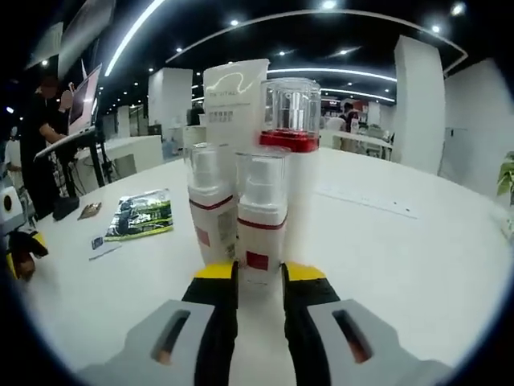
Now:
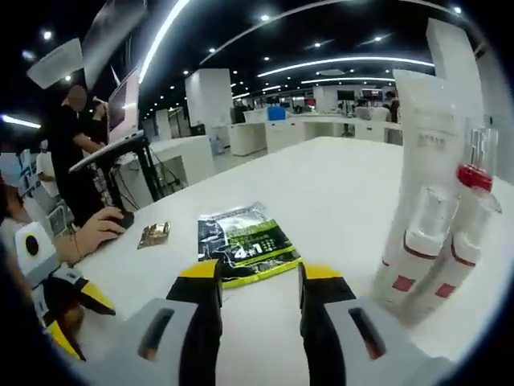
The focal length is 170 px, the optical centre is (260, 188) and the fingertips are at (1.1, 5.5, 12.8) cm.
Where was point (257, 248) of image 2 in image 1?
[147, 217]
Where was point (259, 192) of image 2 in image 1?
[171, 182]
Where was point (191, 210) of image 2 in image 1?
[120, 194]
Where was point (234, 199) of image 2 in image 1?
[152, 187]
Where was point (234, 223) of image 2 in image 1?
[142, 202]
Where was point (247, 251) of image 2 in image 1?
[141, 219]
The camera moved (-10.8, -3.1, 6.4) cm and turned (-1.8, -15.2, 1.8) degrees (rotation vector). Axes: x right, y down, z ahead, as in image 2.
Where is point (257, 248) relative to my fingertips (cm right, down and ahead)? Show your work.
Match in image 1: (147, 217)
Lens distortion: too large to triangulate
Depth by eye ≈ 20.1 cm
Right of the camera ≈ -0.4 cm
Down from the camera ≈ 7.5 cm
Offset = (right, down, depth) - fingertips = (-0.4, 7.5, 20.1) - (1.1, 5.5, 12.8) = (-1.5, 2.0, 7.3) cm
Between the fingers? no
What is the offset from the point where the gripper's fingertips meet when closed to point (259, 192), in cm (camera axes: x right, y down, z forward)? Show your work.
Match in image 1: (171, 182)
Lens distortion: too large to triangulate
Depth by eye ≈ 34.8 cm
Right of the camera = (x - centre x) × depth / focal length = (259 - 260) × 34.8 / 170 = -0.2 cm
Down from the camera = (y - centre y) × depth / focal length = (192 - 188) × 34.8 / 170 = 0.8 cm
Offset = (right, down, depth) - fingertips = (-0.2, 0.8, 34.8) - (1.1, 5.5, 12.8) = (-1.3, -4.7, 22.0) cm
Between the fingers? no
